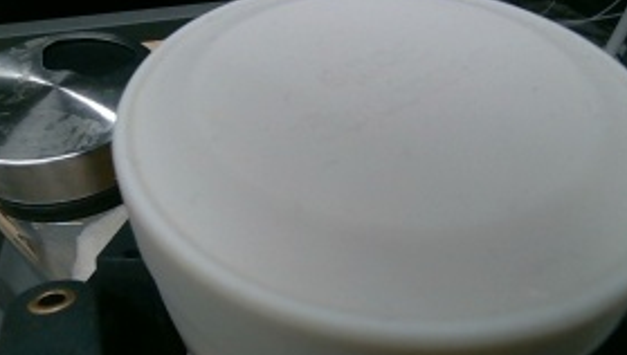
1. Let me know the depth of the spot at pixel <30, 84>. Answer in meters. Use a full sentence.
In camera coordinates, the spot at pixel <30, 84> has a depth of 0.117 m.
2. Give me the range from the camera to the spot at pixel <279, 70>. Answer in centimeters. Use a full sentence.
The distance between the lens and the spot at pixel <279, 70> is 7.5 cm.
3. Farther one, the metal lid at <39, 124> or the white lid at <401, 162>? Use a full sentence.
Checking the metal lid at <39, 124> against the white lid at <401, 162>, the farther from the camera turns out to be the metal lid.
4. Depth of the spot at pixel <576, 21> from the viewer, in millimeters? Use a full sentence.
From the viewpoint of this photo, the spot at pixel <576, 21> is 1666 mm away.
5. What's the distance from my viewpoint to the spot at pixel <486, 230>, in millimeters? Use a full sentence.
The spot at pixel <486, 230> is at a depth of 58 mm.
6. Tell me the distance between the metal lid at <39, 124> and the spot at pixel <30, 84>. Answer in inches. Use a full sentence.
As the crow flies, the metal lid at <39, 124> to the spot at pixel <30, 84> is 0.6 in.
